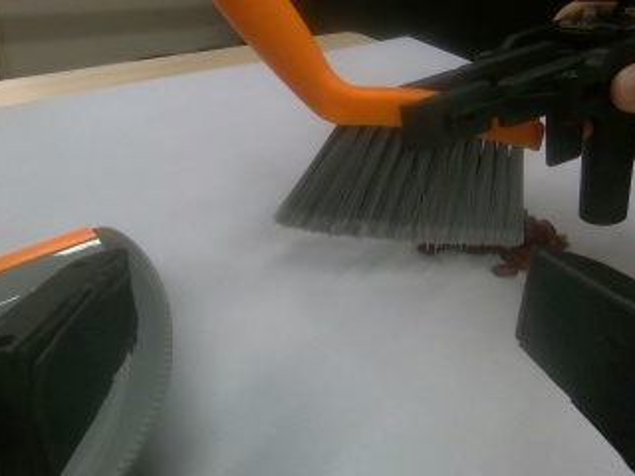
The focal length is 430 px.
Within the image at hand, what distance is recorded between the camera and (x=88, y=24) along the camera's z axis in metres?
1.304

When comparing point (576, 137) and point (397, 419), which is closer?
point (397, 419)

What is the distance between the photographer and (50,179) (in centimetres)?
25.9

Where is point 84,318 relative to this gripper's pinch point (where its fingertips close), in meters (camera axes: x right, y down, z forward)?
(-0.039, 0.006, -0.046)

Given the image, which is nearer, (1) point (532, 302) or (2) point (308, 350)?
(1) point (532, 302)

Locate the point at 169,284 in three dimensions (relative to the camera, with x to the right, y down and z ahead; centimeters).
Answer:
(-7.6, 2.4, 21.4)

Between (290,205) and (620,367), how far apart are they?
16.4 centimetres

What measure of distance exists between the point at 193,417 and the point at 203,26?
5.589 feet

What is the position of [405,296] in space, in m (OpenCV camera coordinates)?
(0.047, 0.032, 0.239)

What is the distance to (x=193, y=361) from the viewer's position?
18.4cm

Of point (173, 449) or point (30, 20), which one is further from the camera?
point (30, 20)

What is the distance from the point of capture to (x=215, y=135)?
334 millimetres

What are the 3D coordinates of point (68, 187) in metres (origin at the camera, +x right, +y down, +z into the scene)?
(-0.155, -0.032, 0.256)

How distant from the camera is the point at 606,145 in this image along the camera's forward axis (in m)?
0.227

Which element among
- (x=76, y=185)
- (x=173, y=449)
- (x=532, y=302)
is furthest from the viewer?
(x=76, y=185)

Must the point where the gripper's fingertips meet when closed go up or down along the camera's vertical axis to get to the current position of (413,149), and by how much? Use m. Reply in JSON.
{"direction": "up", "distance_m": 0.049}

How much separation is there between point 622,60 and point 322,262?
16.1 cm

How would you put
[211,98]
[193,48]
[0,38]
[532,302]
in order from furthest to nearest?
1. [193,48]
2. [0,38]
3. [211,98]
4. [532,302]

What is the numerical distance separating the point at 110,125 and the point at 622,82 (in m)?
0.313

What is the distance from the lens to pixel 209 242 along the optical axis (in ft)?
0.797

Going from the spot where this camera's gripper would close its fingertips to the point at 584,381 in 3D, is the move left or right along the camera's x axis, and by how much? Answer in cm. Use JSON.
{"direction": "right", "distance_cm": 4.6}

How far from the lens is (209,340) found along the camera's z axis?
0.194 metres

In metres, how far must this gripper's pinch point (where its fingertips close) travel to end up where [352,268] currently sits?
0.135

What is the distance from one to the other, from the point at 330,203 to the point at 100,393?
161mm

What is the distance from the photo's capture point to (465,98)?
0.644ft

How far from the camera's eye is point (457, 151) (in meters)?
0.229

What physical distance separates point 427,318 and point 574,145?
108 mm
